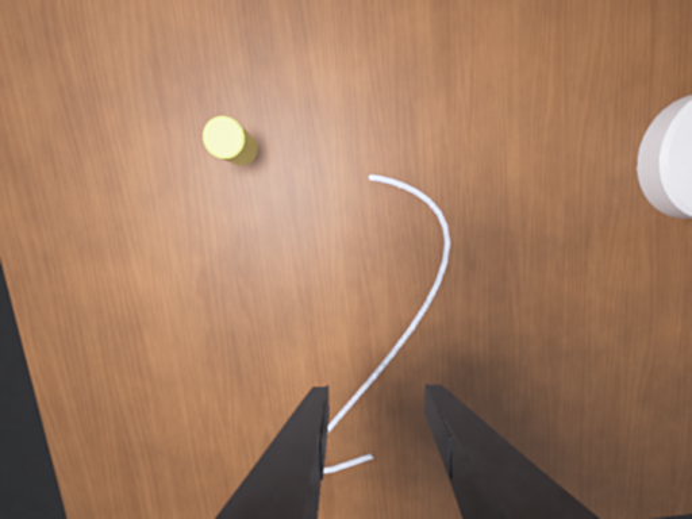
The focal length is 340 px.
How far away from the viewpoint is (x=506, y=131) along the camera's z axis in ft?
0.789

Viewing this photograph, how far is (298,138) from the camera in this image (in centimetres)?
23.6

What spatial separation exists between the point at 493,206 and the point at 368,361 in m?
0.151

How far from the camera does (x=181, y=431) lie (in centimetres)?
26.7

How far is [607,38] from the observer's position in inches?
9.19

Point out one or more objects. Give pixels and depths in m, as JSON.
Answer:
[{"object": "cylinder", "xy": [229, 141], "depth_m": 0.198}]

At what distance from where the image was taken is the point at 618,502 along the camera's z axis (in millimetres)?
293

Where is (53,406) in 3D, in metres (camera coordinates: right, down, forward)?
(-0.225, 0.113, 0.259)

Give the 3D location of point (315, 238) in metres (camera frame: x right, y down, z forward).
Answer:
(-0.022, -0.015, 0.247)

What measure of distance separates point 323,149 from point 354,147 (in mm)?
22

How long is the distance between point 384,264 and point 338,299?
1.72 inches

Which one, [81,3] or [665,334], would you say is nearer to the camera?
[81,3]

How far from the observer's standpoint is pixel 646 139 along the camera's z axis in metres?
0.242

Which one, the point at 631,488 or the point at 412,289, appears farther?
the point at 631,488

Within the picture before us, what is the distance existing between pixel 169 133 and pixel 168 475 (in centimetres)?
26.5

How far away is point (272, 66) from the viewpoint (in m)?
0.228

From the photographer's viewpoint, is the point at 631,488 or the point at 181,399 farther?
the point at 631,488

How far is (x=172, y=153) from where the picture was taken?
23.4 centimetres
